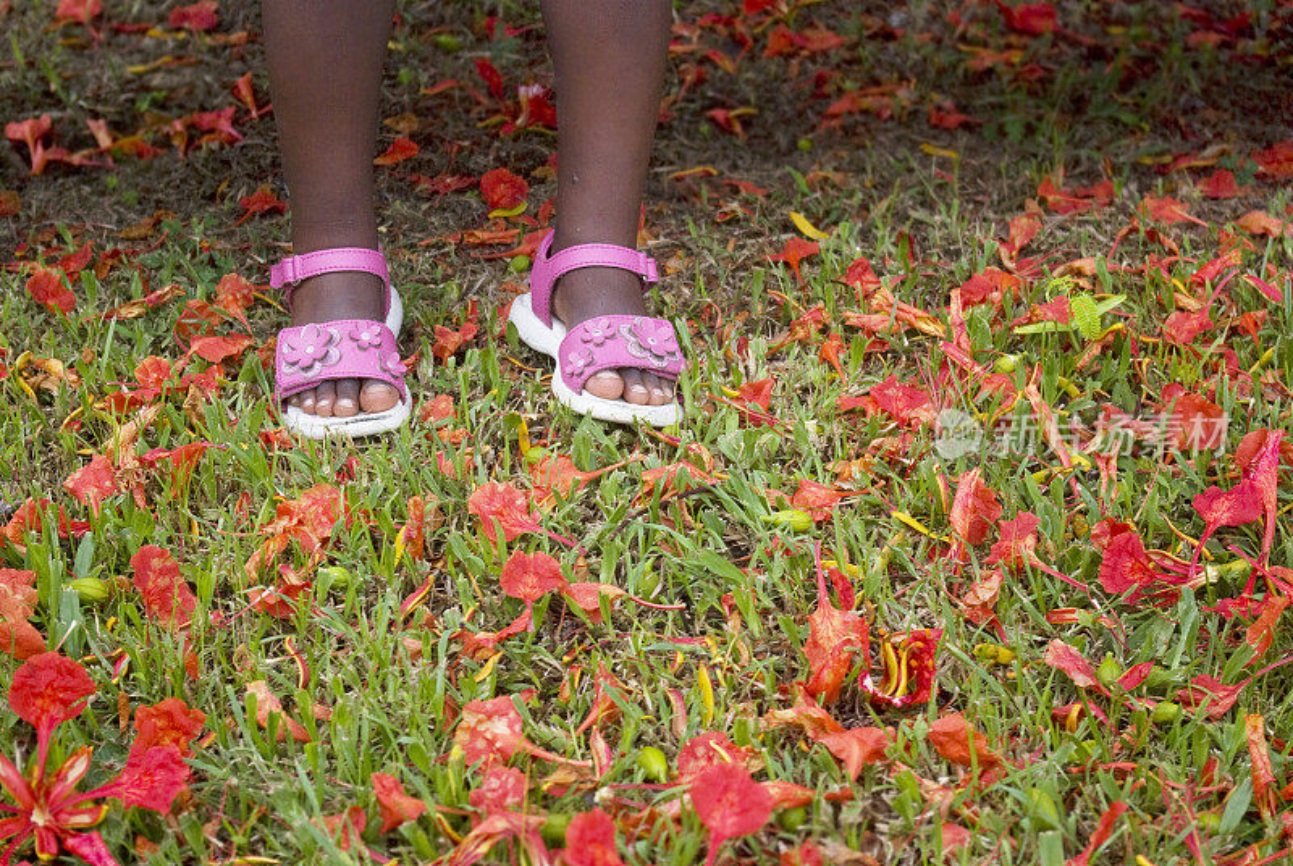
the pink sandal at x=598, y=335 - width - 7.9 centimeters
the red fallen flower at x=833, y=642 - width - 2.9 centimeters
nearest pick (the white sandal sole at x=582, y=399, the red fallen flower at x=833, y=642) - the red fallen flower
